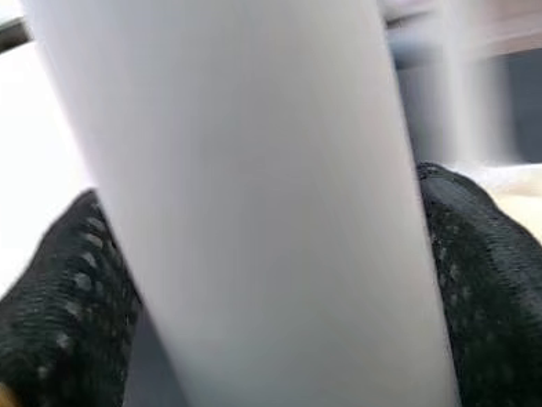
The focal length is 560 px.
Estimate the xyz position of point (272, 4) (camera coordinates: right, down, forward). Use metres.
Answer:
(0.000, -0.019, 0.053)

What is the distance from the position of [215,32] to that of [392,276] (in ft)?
0.10

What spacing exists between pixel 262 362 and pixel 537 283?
3.1 centimetres

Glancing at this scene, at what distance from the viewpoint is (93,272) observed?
6.8 centimetres

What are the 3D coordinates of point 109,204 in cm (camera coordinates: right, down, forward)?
(-1.8, 0.0, 6.2)

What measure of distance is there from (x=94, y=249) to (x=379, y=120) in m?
0.04

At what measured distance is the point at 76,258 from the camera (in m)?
0.07

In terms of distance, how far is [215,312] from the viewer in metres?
0.06

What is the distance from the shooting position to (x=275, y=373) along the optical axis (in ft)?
0.21

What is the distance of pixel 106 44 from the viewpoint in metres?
0.05

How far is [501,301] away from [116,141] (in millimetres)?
46

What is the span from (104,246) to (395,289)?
0.04 metres

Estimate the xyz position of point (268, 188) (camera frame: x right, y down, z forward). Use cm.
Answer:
(0.0, -0.2, 5.7)

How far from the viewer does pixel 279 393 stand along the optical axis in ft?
0.21

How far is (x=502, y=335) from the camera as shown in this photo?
0.213 ft

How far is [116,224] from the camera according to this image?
0.205 feet

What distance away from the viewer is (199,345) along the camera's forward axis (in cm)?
6.4

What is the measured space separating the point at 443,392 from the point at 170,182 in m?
0.04
